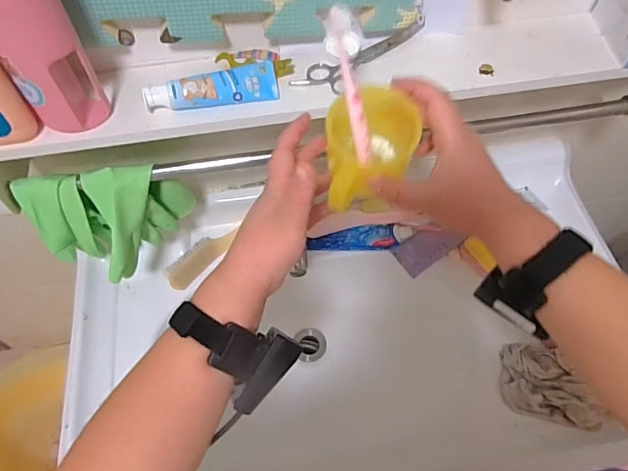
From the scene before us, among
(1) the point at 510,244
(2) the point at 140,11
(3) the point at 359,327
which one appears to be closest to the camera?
(1) the point at 510,244

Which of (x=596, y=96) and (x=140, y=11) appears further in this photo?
(x=596, y=96)

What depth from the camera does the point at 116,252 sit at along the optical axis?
0.572m

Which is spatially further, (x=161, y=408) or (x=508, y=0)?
(x=508, y=0)

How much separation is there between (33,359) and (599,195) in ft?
4.340

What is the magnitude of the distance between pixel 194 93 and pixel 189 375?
277 millimetres

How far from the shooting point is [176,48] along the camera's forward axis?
1.675 ft

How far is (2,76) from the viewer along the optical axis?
1.366 feet

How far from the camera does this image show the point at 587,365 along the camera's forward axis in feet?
1.120

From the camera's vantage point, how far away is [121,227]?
0.566m

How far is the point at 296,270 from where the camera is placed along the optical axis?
65.5 cm

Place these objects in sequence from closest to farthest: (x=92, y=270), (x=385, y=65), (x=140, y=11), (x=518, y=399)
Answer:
(x=140, y=11) < (x=385, y=65) < (x=518, y=399) < (x=92, y=270)

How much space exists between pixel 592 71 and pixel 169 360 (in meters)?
0.510

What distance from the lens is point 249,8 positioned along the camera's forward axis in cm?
45.9

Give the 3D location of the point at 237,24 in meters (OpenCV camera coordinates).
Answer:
(-0.081, -0.224, 0.502)

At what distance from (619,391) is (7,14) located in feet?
1.712

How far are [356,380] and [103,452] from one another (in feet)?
1.826

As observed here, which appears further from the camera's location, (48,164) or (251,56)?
(48,164)

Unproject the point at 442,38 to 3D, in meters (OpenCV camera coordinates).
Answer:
(0.145, -0.221, 0.532)

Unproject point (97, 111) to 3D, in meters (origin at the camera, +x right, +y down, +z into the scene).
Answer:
(-0.215, -0.124, 0.470)

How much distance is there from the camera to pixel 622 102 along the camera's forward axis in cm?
59.9

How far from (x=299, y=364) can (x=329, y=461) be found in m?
0.164

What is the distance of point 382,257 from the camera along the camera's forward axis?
0.797m
